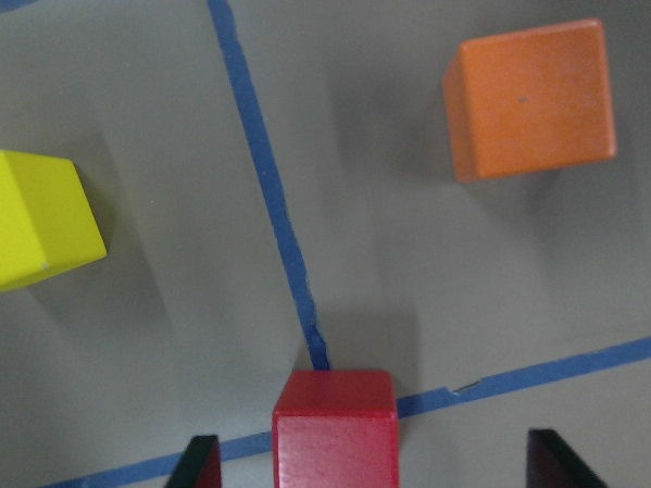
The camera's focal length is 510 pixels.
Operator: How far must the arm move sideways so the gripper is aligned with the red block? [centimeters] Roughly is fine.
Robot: 1 cm to the left
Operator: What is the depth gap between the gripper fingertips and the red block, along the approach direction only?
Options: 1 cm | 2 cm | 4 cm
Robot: 4 cm
